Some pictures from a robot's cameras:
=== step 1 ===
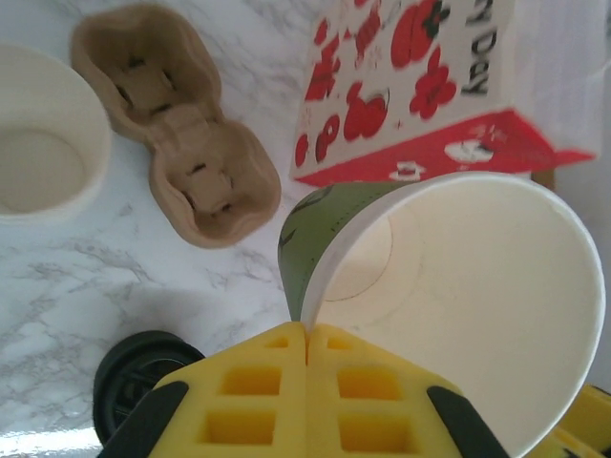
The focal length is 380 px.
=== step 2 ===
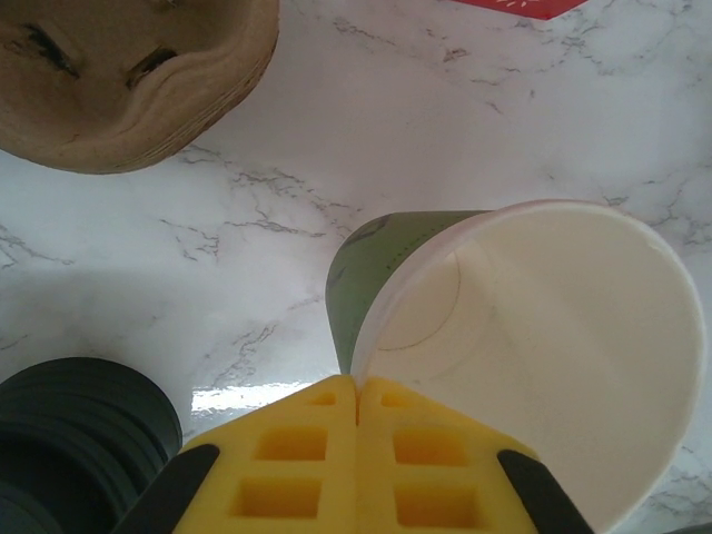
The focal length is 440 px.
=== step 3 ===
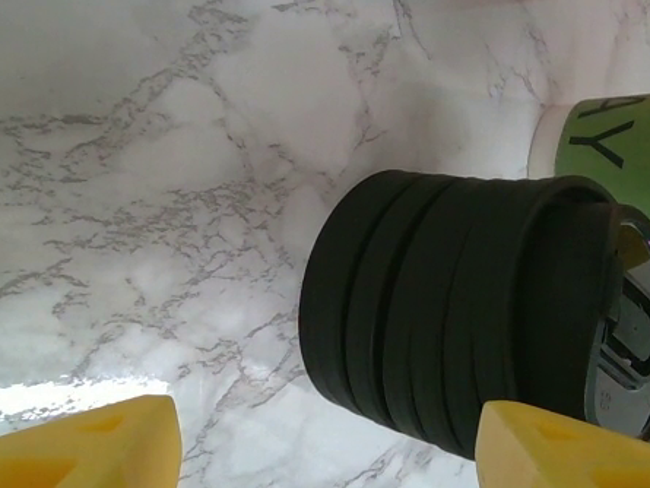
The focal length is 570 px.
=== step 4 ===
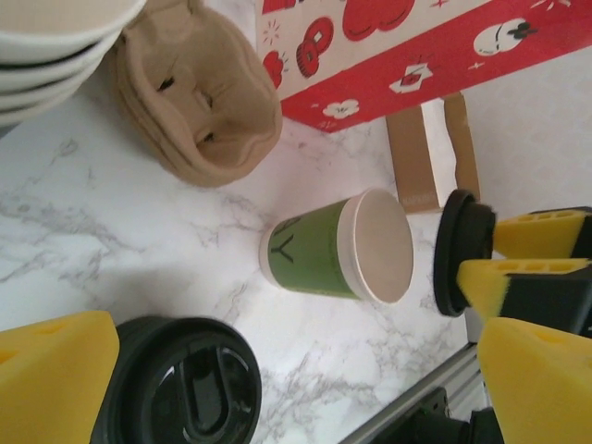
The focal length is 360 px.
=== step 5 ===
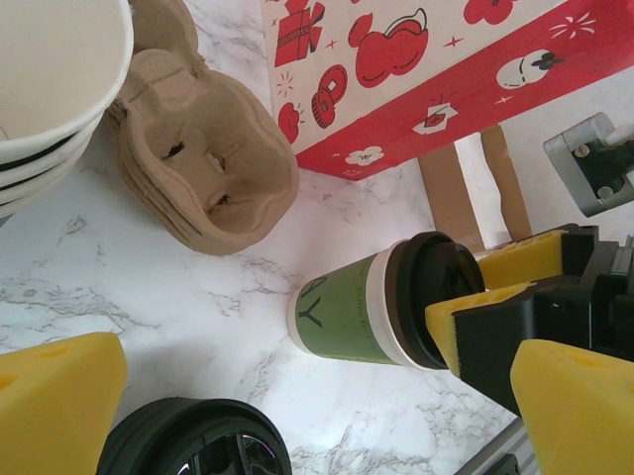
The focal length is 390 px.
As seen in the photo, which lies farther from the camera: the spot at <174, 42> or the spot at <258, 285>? the spot at <258, 285>
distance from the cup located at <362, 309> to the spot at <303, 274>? roughly 10.4 centimeters
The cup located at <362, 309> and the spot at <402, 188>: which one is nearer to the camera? the cup located at <362, 309>
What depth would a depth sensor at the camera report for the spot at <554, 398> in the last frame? roughly 7.9 centimeters
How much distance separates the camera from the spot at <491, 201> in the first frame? roughly 11.7 centimeters
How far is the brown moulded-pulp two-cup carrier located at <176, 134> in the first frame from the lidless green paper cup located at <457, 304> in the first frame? roughly 25.8 centimeters
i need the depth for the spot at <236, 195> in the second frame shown roughly 20.2 centimeters
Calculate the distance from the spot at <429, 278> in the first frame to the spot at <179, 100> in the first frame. roughly 29.5 centimeters
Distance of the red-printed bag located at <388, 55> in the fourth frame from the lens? roughly 27.1 centimeters
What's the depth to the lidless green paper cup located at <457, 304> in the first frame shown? roughly 15.1 centimeters
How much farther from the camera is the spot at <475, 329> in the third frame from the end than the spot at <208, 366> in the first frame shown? 7.2 centimeters
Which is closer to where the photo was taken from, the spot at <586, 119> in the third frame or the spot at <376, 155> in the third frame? the spot at <376, 155> in the third frame
